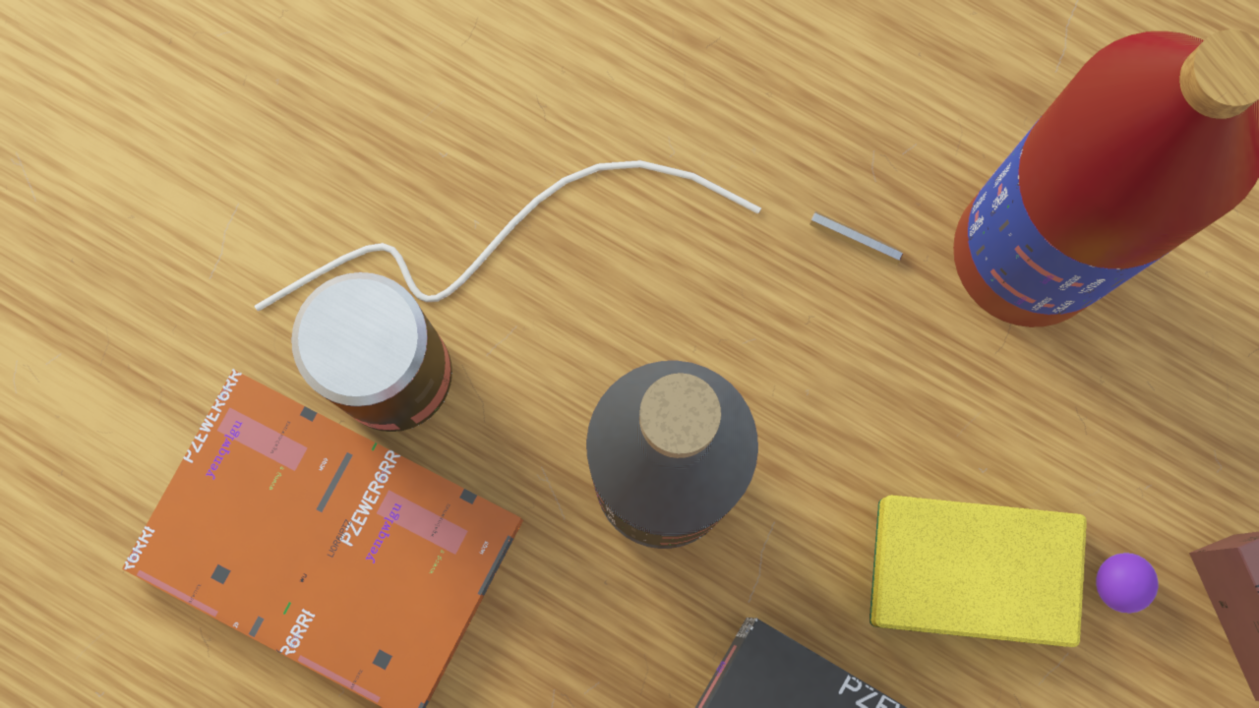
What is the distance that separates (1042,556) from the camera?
859mm

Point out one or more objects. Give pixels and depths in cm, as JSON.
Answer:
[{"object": "book", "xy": [324, 545], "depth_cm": 86.5}]

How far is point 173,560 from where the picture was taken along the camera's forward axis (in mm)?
864

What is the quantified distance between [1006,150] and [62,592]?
58.4 cm

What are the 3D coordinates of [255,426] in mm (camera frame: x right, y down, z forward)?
(-204, 39, 875)

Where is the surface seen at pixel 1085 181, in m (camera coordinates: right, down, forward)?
(0.192, -0.073, 0.678)

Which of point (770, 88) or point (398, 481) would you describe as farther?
point (770, 88)

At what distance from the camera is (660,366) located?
27.81 inches

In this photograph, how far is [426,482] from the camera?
87.0 cm

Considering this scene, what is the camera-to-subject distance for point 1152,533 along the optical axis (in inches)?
34.95

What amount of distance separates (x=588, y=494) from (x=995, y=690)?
246 millimetres

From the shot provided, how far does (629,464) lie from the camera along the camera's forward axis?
0.672 meters

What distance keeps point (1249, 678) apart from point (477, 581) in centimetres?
41.9

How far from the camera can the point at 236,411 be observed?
2.876ft

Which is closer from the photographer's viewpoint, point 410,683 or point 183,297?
point 410,683

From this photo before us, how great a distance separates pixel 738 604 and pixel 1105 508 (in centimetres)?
21.0

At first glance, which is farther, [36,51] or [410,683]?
[36,51]

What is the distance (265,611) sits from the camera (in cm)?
85.9
